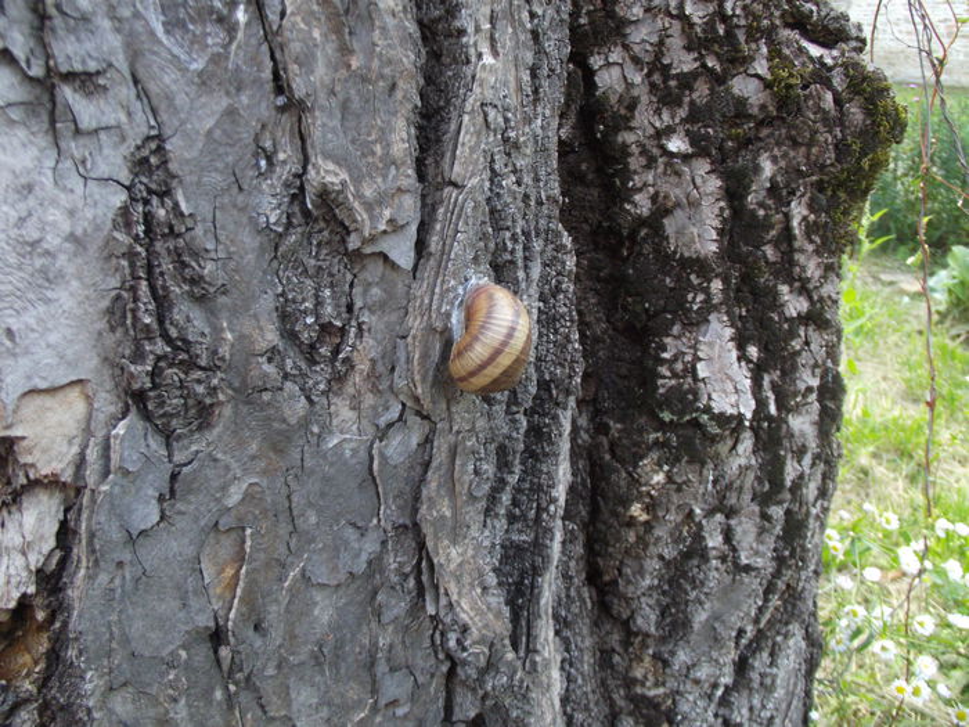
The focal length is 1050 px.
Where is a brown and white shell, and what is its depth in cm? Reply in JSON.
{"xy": [492, 341], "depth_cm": 35.8}
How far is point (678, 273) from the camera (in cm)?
42.5
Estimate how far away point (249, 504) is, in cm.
36.0
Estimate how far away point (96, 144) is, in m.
0.326
